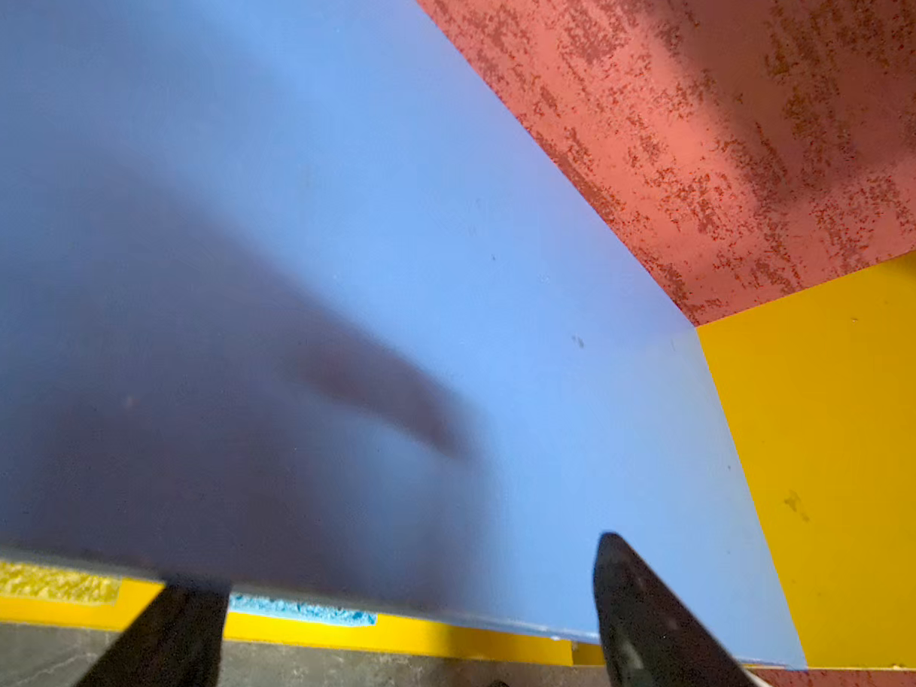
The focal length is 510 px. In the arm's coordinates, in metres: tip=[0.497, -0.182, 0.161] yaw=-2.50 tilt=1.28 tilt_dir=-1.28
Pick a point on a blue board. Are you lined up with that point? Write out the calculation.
Blue board: at (118, 95)
Where the gripper would land if lowered vertically: (407, 563)
Gap right in the picture ~ -0.074 m
Gap up in the picture ~ 0.059 m
Picture right, in the arm's axes = (cos(yaw), sin(yaw)) = (cos(-2.50), sin(-2.50)) = (-0.801, -0.598)
Picture up, in the arm's axes = (-sin(yaw), cos(yaw)) = (0.598, -0.801)
Move = gap right * picture right + gap up * picture up = -0.074 * (-0.801, -0.598) + 0.059 * (0.598, -0.801) = (0.095, -0.003) m
Target = tip + move = (0.497, -0.182) + (0.095, -0.003) = (0.592, -0.185) m
Length of the move = sqrt(0.095**2 + (-0.003)**2) = 0.095 m
Lined up (within 0.02 m)? 0.095 >= 0.02, so no
